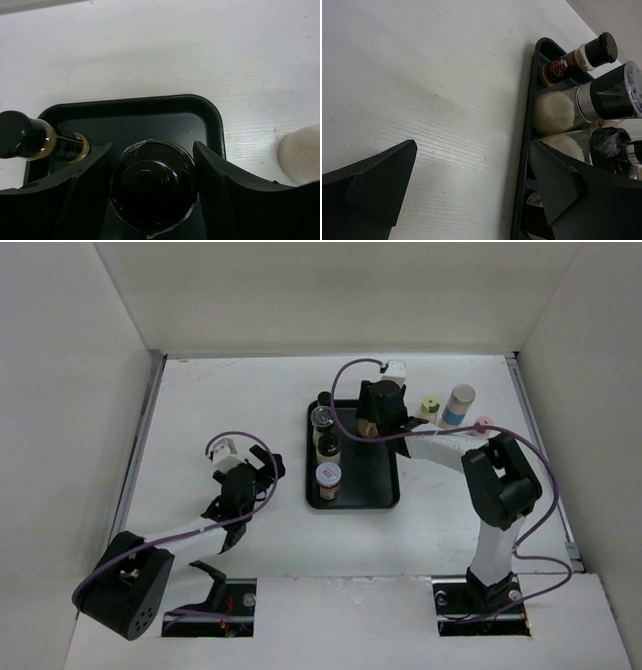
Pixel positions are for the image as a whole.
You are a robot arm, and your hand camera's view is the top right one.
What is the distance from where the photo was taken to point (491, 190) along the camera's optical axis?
0.757 feet

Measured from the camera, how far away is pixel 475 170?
224mm

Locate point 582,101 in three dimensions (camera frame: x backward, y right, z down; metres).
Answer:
(-0.230, 0.124, -0.026)

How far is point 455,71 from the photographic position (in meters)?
0.235

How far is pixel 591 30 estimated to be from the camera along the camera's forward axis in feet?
1.678

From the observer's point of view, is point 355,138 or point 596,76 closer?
point 355,138

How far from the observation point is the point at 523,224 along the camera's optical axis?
0.243 meters

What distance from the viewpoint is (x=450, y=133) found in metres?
0.215

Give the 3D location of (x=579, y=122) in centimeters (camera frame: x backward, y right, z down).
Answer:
(-25.0, 13.1, 0.0)

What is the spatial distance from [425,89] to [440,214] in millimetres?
129

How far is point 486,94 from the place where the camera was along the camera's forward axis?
257 mm

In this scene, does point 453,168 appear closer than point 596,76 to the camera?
Yes

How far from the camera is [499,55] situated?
11.23 inches

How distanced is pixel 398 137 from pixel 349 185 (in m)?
0.112

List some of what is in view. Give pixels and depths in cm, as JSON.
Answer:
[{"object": "tray", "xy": [524, 150], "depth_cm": 25.5}]

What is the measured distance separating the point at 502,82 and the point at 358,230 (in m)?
0.238

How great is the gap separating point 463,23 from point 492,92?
10.0 cm

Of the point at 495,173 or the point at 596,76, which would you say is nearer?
the point at 495,173
